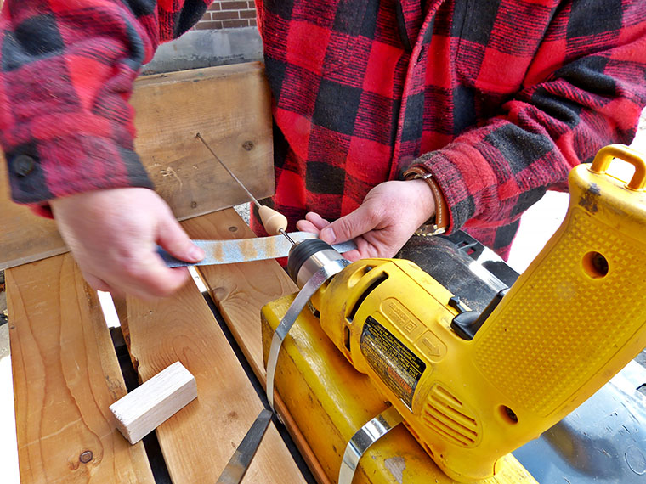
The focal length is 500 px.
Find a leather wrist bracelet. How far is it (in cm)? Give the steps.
Position in the image: (439, 203)
Opposite edges: (419, 166), (439, 233)
Apparent span = √((439 - 419)² + (233 - 166)²) = 70 px
Physical span ≈ 7.5 cm
Distance = focal length × physical span / apparent span = 500 × 7.5 / 70 = 53.6 cm
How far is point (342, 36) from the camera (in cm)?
52.4
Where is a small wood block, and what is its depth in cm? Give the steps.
Position in the image: (154, 402)
Opposite edges: (117, 428), (190, 374)
Apparent span = √((190 - 117)² + (428 - 374)²) = 91 px
Physical span ≈ 7.3 cm
Distance = focal length × physical span / apparent span = 500 × 7.3 / 91 = 40.1 cm
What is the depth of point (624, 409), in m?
0.422
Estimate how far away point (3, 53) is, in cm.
31.6
